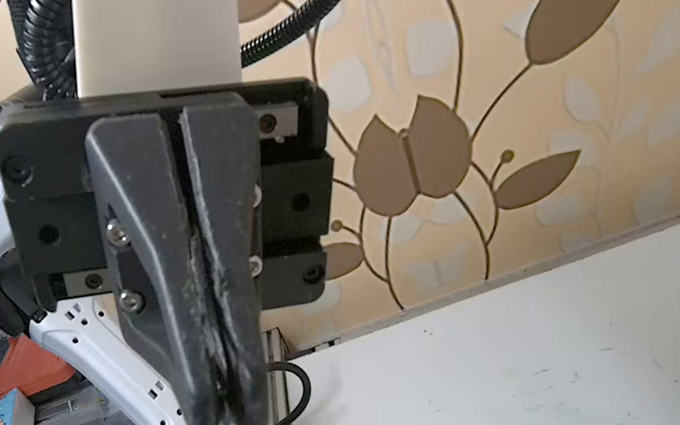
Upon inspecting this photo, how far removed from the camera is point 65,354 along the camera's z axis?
426 mm

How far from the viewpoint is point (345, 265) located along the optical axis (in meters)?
0.79

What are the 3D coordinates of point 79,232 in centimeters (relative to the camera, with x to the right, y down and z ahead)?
(-8.3, 0.6, 15.3)

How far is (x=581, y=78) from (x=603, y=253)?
206 mm

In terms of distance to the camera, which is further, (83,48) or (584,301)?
(584,301)

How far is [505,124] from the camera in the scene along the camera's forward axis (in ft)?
2.42

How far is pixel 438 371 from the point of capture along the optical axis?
0.65 meters

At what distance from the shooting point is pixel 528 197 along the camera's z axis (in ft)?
2.59

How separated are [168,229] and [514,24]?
651 mm

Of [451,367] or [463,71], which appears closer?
[451,367]

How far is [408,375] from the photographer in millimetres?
659

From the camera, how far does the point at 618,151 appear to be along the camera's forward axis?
782 mm

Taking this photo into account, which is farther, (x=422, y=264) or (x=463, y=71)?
(x=422, y=264)

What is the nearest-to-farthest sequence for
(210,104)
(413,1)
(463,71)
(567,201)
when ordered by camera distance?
(210,104), (413,1), (463,71), (567,201)

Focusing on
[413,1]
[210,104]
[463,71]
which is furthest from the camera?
[463,71]

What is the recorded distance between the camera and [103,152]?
12.4 centimetres

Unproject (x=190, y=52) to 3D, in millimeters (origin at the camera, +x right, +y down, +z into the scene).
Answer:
(-46, -45, 158)

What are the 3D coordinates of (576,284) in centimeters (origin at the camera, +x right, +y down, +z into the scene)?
(28.2, 9.0, 71.3)

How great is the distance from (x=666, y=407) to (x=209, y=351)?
57.6cm

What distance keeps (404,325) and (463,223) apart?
160mm

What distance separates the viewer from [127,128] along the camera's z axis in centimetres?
13.0

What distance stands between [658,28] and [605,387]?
0.40 m

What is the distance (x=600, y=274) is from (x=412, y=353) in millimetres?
241
